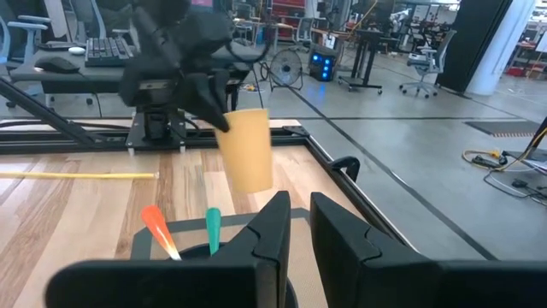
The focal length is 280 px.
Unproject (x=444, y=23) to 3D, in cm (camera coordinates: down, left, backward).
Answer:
(-235.2, -305.4, -489.9)

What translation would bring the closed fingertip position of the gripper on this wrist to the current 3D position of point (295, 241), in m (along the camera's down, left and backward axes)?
(0.114, -0.022, -0.315)

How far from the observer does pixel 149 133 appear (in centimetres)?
60.7

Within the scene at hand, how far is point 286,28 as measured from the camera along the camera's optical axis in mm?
5014

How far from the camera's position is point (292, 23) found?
494.7 cm

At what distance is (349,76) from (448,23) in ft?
6.287

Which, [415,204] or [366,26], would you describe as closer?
[415,204]

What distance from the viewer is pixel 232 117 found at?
0.347 meters

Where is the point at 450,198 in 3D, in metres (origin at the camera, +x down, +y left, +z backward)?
(0.336, -1.394, -2.166)

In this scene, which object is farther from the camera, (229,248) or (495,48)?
(495,48)

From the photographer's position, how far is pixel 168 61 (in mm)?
329

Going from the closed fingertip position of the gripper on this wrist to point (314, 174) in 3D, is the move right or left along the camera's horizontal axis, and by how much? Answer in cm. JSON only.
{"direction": "right", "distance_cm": 7.8}

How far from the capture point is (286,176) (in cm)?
58.6

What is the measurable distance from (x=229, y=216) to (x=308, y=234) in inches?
5.19

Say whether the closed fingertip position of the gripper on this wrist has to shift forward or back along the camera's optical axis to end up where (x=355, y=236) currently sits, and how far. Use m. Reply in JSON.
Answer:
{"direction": "back", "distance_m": 0.041}

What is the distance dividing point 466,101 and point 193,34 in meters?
6.055

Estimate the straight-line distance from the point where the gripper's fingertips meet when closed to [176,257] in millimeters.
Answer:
223

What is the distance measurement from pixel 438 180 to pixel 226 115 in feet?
8.340

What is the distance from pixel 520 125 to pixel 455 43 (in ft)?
6.201

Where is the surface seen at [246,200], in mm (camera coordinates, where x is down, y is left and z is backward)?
(82, 49, -501)

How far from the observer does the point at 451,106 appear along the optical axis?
4.613 meters

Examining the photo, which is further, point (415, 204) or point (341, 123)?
point (341, 123)

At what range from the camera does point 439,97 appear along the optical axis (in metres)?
5.110

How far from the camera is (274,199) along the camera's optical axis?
0.320ft

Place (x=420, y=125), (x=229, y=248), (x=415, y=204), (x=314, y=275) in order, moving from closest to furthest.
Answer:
(x=229, y=248) → (x=314, y=275) → (x=415, y=204) → (x=420, y=125)

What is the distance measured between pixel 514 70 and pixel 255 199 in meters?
6.813

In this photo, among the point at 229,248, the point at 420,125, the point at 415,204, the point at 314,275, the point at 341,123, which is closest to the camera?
the point at 229,248
